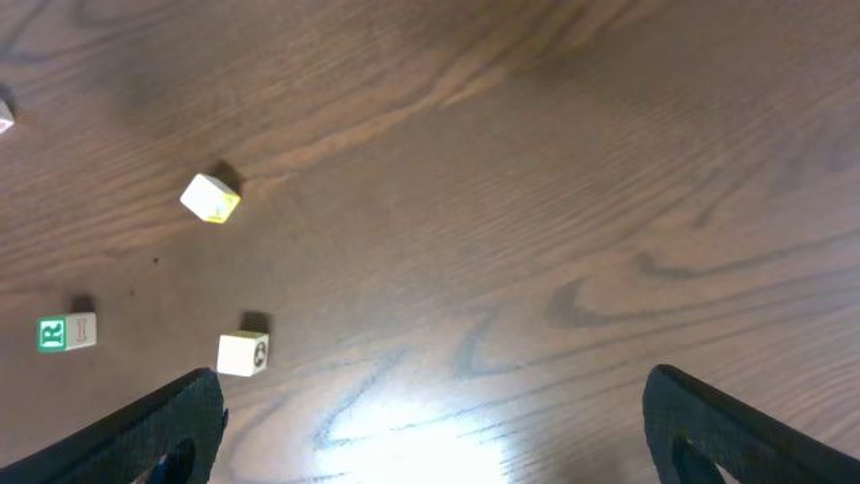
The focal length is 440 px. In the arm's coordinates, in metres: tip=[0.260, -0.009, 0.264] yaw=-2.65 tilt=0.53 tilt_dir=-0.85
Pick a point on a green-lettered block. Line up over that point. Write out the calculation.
Green-lettered block: at (67, 330)
Where the gripper would land: (471, 308)
Offset right in the image ≈ -0.356 m
Offset up in the image ≈ -0.024 m
Image right, in the arm's axes = (cos(yaw), sin(yaw)) = (cos(-2.65), sin(-2.65)) = (-0.882, -0.472)
Image up, in the arm's axes = (-sin(yaw), cos(yaw)) = (0.472, -0.882)
Move = offset right * image right + offset up * image up = -0.356 * (-0.882, -0.472) + (-0.024) * (0.472, -0.882) = (0.303, 0.189) m
New position = tip + move = (0.260, -0.009) + (0.303, 0.189) = (0.563, 0.180) m
Distance to move = sqrt(0.303^2 + 0.189^2) = 0.357 m
Lined up before moving (within 0.02 m)? 0.357 >= 0.02, so no
